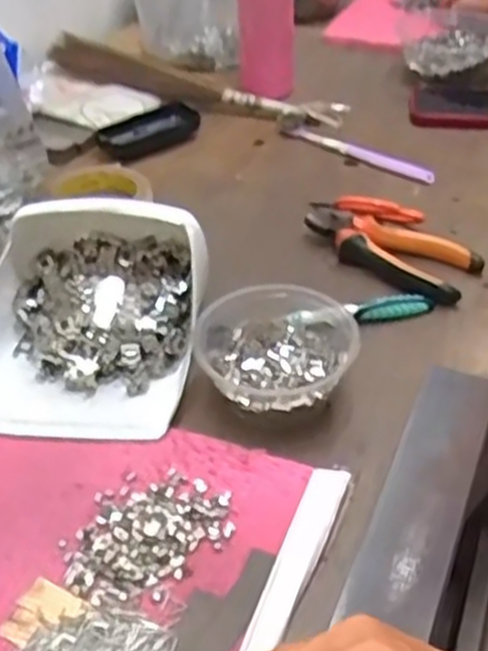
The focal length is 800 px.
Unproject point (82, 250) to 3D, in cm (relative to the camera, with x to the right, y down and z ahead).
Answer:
(-12.3, -5.7, 61.6)

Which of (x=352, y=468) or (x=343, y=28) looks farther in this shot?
(x=343, y=28)

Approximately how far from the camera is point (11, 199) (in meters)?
0.680

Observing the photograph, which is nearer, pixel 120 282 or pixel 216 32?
pixel 120 282

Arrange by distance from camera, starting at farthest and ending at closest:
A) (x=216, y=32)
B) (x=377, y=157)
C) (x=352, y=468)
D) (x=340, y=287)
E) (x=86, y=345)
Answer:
1. (x=216, y=32)
2. (x=377, y=157)
3. (x=340, y=287)
4. (x=86, y=345)
5. (x=352, y=468)

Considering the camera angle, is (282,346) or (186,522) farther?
(282,346)

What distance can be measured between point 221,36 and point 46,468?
0.668 meters

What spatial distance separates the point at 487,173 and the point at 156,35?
1.497 ft

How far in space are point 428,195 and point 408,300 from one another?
0.607 feet

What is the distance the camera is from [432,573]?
1.442 feet

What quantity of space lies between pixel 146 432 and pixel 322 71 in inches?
25.20

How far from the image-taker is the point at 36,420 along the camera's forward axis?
0.535 meters

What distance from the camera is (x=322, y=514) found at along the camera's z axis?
46.2cm

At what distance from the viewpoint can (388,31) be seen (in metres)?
0.995

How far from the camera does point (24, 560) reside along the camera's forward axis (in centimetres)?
45.5

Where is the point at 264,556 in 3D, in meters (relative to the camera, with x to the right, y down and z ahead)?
(0.011, 0.126, 0.447)

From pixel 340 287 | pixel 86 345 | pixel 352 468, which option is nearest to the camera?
pixel 352 468

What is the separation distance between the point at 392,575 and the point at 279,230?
1.197ft

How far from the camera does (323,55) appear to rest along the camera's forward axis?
1.031 metres

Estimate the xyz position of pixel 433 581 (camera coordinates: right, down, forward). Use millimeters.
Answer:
(102, 137, 436)

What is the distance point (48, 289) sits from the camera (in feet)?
1.945

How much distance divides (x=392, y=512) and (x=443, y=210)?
351mm

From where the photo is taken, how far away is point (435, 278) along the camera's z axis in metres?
0.625
